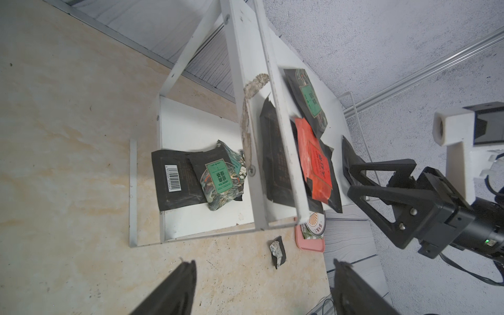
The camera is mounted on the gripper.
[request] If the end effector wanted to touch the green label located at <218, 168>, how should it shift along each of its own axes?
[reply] left 0.066 metres; down 0.045 metres; forward 0.194 metres
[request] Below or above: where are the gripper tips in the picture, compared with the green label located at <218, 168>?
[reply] below
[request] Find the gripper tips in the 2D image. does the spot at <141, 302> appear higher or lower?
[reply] lower
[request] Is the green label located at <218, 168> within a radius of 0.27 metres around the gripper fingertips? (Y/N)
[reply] Y
